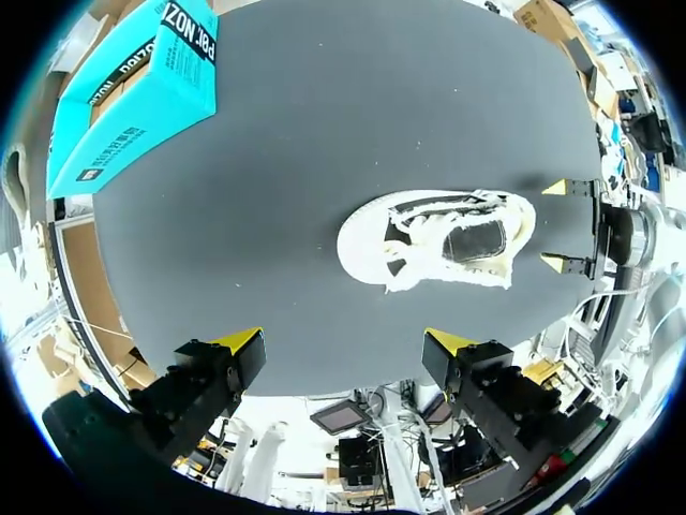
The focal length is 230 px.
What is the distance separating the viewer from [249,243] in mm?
272

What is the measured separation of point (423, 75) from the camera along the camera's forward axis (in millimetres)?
223

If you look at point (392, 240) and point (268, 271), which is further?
point (268, 271)

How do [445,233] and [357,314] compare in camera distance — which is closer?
[445,233]

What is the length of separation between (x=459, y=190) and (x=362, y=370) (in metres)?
0.303

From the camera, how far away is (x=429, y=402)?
3.110 feet

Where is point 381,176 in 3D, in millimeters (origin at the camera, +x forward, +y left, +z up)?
(257, -42, 89)

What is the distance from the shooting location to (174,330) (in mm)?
306

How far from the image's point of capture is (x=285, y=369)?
32.4 cm

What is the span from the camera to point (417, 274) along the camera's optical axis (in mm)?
211

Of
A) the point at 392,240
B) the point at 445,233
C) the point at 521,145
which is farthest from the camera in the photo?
the point at 521,145

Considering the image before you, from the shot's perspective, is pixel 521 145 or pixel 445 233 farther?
pixel 521 145

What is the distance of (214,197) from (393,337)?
0.317m

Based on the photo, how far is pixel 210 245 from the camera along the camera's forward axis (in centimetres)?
27.1

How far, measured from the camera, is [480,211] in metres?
0.189

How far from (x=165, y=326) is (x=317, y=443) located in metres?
2.086

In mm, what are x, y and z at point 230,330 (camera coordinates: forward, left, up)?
(304, 177, -123)

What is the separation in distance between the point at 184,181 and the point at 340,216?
226mm

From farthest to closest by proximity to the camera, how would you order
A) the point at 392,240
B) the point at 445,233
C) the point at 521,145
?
the point at 521,145
the point at 392,240
the point at 445,233

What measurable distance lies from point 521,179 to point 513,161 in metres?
0.031

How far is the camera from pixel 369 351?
1.039 feet

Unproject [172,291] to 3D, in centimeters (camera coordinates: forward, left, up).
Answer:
(28.7, 28.3, -6.5)

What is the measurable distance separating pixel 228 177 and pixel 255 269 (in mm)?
126
